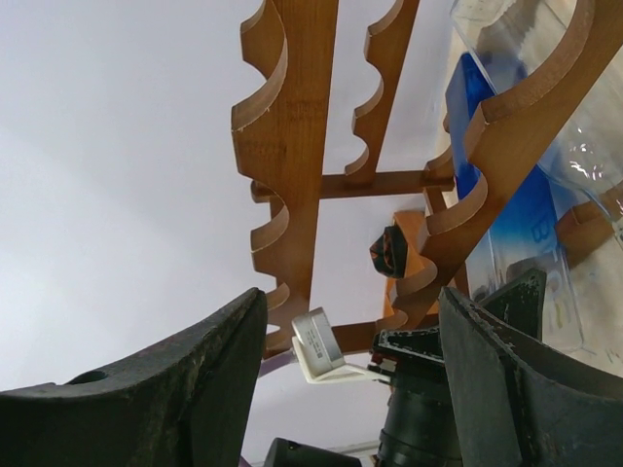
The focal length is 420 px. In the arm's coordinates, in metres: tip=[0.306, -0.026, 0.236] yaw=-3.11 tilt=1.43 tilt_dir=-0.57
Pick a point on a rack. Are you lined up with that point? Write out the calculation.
Rack: at (292, 126)
Where the gripper would land if lowered vertically: right of the image
Gap right in the image ≈ -0.039 m
Gap up in the image ≈ 0.056 m
Image right, in the arm's axes = (cos(yaw), sin(yaw)) = (cos(-3.11), sin(-3.11)) = (-1.000, -0.032)
Image up, in the arm's axes = (-sin(yaw), cos(yaw)) = (0.032, -1.000)
Move = gap right * image right + gap up * image up = -0.039 * (-1.000, -0.032) + 0.056 * (0.032, -1.000) = (0.041, -0.055) m
Goal = tip + move = (0.306, -0.026) + (0.041, -0.055) = (0.347, -0.081) m
Distance to move = sqrt(0.041^2 + (-0.055)^2) = 0.069 m
Lined up (within 0.02 m)? 0.069 >= 0.02, so no
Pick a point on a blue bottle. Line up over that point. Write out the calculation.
Blue bottle: at (526, 224)
Where the gripper would land if lowered vertically: right of the image
Gap right in the image ≈ -0.148 m
Gap up in the image ≈ -0.017 m
Image right, in the arm's axes = (cos(yaw), sin(yaw)) = (cos(-3.11), sin(-3.11)) = (-1.000, -0.032)
Image up, in the arm's axes = (-sin(yaw), cos(yaw)) = (0.032, -1.000)
Move = gap right * image right + gap up * image up = -0.148 * (-1.000, -0.032) + (-0.017) * (0.032, -1.000) = (0.147, 0.022) m
Goal = tip + move = (0.306, -0.026) + (0.147, 0.022) = (0.453, -0.004) m
Distance to move = sqrt(0.147^2 + 0.022^2) = 0.149 m
Lined up already (within 0.02 m)? 0.149 >= 0.02, so no
